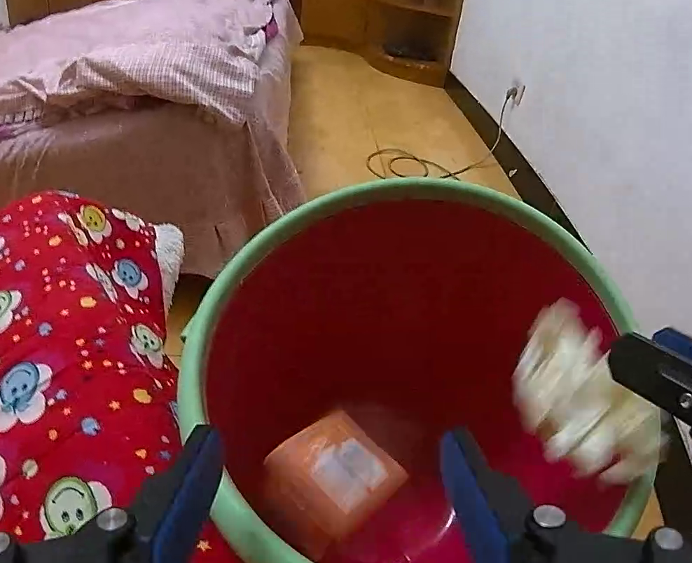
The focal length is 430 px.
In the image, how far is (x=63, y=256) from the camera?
0.233 metres

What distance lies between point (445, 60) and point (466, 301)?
228.1cm

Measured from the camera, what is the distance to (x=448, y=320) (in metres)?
0.309

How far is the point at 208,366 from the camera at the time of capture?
0.597 ft

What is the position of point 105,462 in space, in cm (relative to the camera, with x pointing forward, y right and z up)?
(14.2, -9.7, -7.0)

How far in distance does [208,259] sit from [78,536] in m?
0.759

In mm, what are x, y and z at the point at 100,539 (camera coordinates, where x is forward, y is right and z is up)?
(60, -46, -47)

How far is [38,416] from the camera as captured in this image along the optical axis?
15.1 cm

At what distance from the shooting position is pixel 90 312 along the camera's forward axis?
8.01 inches

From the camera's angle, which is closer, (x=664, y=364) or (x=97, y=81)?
(x=664, y=364)

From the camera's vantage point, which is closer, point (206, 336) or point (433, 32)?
point (206, 336)

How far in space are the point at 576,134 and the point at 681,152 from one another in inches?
17.02

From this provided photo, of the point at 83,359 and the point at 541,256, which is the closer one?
the point at 83,359

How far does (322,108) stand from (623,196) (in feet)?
4.346

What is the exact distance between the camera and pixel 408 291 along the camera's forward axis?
0.297 m

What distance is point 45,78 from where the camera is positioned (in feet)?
1.996

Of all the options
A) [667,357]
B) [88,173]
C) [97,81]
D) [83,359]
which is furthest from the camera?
[88,173]

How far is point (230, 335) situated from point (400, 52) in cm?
256.2

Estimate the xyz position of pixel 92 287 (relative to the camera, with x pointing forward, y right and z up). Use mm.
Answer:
(220, -148, -1)

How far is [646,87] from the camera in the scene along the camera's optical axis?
30.96 inches

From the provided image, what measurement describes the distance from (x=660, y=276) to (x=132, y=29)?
4.800 ft

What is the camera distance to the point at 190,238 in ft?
2.473

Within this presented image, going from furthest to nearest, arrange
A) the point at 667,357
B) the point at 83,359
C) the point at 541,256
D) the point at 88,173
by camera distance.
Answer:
the point at 88,173 > the point at 541,256 > the point at 83,359 > the point at 667,357
